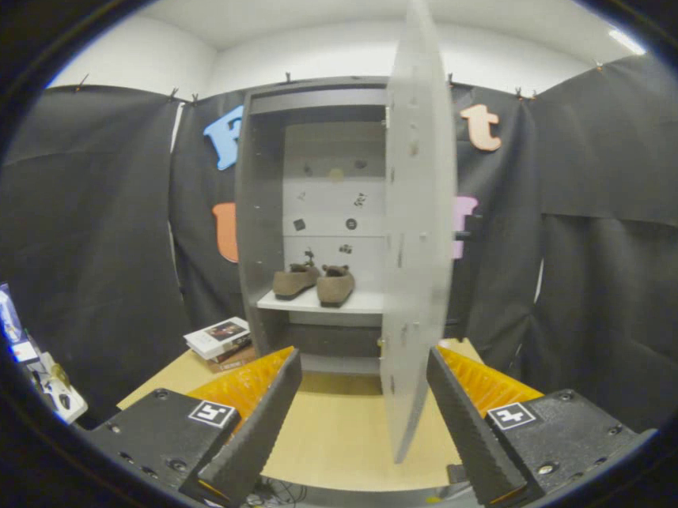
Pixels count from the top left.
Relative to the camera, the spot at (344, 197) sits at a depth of 70.9 cm.
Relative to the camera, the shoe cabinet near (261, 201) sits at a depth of 63.9 cm.
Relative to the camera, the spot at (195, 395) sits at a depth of 8.6 cm.
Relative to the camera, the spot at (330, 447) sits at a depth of 42.2 cm.
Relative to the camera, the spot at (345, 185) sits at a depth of 70.3 cm.
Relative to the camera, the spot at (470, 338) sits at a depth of 107.7 cm.
